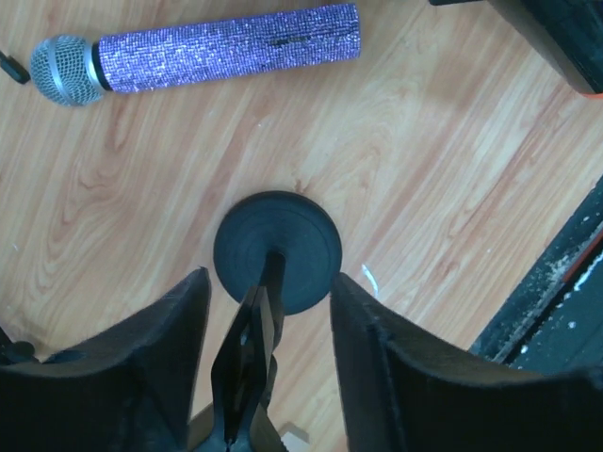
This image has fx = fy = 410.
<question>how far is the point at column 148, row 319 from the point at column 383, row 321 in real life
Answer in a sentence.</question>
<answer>The distance separating the point at column 383, row 321 and the point at column 148, row 319 is roughly 56 mm.</answer>
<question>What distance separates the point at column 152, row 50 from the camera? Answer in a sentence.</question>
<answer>Looking through the camera, the point at column 152, row 50 is about 277 mm away.</answer>
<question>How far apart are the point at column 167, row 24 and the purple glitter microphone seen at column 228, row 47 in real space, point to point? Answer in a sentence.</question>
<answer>distance from the point at column 167, row 24 to the purple glitter microphone seen at column 228, row 47 is roughly 68 mm</answer>
